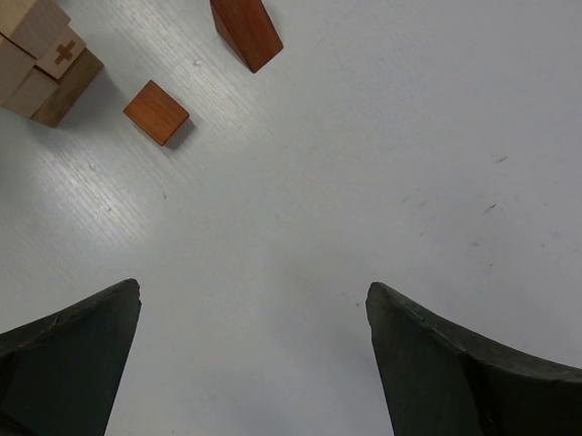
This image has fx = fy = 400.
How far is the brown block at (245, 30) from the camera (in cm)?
26.4
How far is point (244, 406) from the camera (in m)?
0.301
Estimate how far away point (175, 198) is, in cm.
29.1
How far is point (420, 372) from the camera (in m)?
0.097
